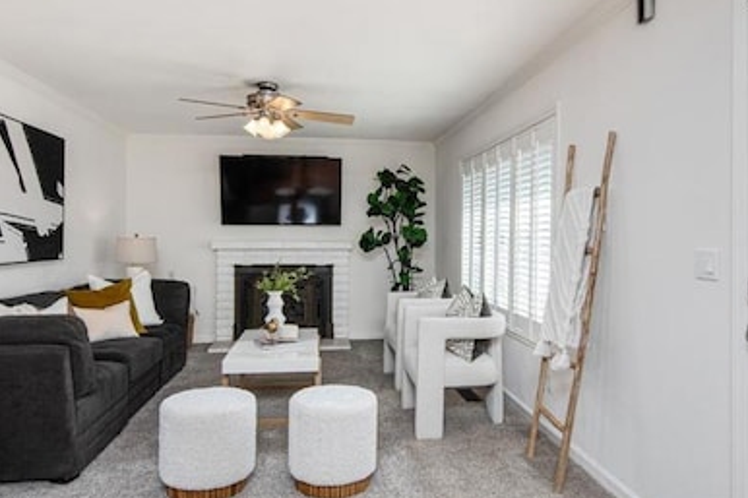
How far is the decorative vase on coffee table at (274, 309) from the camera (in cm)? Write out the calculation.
Opposite edges: (274, 290), (274, 329)
Physical span ≈ 30.4 cm
Span in the image = 329 - 290 = 39 px
Focal length ≈ 550 px
Depth = focal length × physical span / span in the image = 550 × 30.4 / 39 = 428.7 cm
